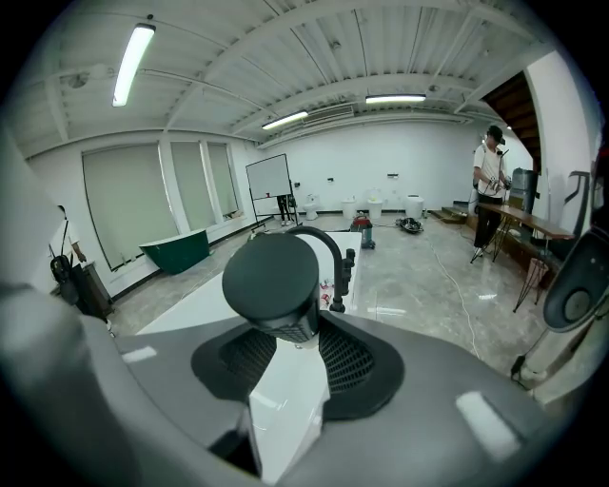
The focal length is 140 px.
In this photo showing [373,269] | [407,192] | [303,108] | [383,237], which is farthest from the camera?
[407,192]

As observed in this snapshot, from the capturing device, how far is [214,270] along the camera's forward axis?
7.182 ft

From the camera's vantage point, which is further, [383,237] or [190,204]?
[190,204]

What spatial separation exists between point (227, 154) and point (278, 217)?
2569 mm

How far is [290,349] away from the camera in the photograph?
2.520 ft

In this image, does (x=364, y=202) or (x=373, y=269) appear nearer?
(x=373, y=269)

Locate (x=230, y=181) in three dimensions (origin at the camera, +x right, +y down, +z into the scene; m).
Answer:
(-2.144, -1.818, 3.961)

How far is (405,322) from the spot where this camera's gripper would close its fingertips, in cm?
125.3

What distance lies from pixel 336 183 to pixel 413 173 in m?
2.306

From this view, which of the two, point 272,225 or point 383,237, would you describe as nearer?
point 383,237

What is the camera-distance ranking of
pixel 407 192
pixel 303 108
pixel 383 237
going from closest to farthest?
pixel 383 237, pixel 303 108, pixel 407 192

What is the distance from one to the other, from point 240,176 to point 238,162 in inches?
18.29

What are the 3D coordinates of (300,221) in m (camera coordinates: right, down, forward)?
(-0.029, -0.600, 4.368)

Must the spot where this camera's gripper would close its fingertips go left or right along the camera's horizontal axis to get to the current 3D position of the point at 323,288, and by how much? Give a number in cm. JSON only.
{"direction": "right", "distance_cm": 19.3}

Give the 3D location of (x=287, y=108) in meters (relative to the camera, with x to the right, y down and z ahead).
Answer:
(-0.304, -3.030, 2.616)

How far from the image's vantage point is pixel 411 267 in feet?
4.794

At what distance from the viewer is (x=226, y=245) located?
3.267m

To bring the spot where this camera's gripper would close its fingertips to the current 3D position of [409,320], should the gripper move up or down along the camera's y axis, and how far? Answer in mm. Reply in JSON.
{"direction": "down", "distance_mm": 566}

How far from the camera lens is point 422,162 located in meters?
2.983

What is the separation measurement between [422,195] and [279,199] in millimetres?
4170

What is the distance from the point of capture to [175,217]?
2.574m

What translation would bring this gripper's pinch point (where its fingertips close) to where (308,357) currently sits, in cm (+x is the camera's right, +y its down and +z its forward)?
(5.2, 62.7, 59.9)

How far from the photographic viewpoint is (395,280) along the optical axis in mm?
1342

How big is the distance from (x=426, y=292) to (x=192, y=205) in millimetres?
4491

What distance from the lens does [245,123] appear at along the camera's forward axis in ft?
9.769

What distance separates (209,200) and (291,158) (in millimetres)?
2975

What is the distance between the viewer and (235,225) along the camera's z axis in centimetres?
411.8
